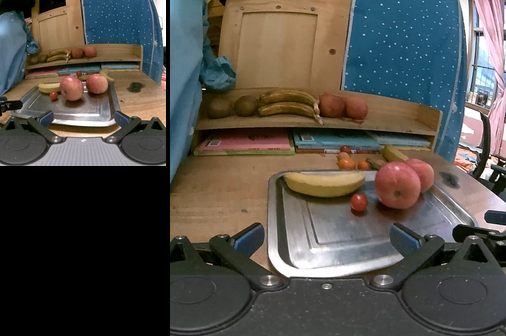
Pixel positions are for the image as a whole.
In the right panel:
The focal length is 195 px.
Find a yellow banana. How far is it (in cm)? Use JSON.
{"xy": [325, 182], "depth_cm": 27.3}
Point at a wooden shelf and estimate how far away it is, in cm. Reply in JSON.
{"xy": [400, 116], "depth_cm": 58.7}
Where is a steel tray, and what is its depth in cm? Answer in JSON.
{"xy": [345, 240], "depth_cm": 21.5}
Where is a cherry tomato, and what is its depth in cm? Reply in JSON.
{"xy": [359, 202], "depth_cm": 25.7}
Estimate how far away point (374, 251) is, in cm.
20.2
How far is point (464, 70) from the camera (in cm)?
49.8
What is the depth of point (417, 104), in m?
0.583
